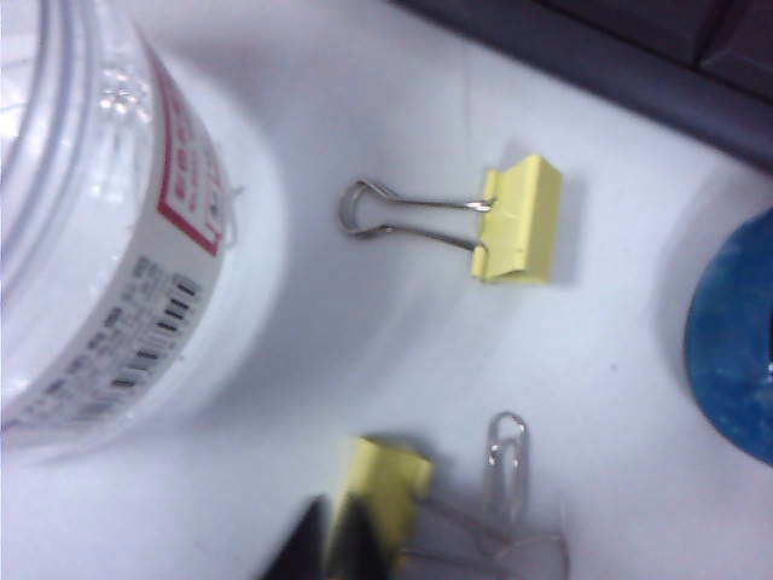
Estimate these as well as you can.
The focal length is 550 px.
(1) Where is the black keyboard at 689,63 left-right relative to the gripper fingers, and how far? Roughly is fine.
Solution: Right: 3 inches.
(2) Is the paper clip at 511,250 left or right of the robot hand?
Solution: Right.
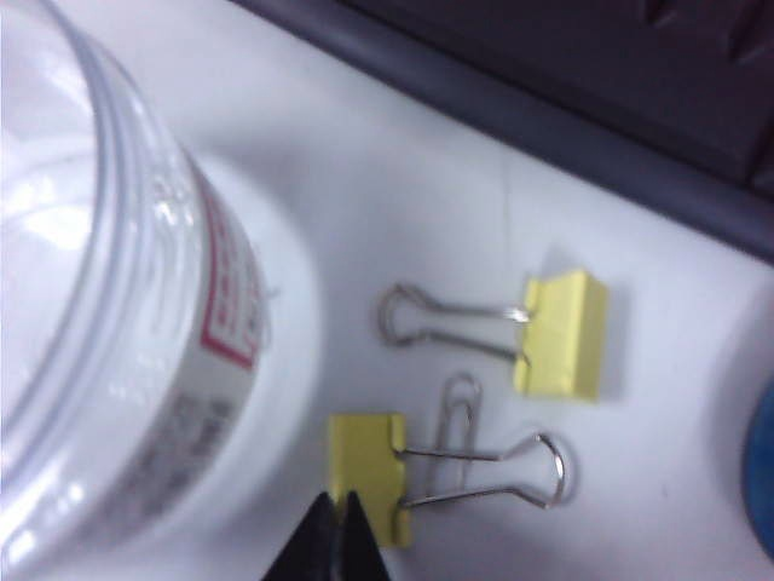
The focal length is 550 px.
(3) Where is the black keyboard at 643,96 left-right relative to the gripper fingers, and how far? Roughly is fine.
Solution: Right: 2 inches.
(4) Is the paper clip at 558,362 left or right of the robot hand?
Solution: Right.
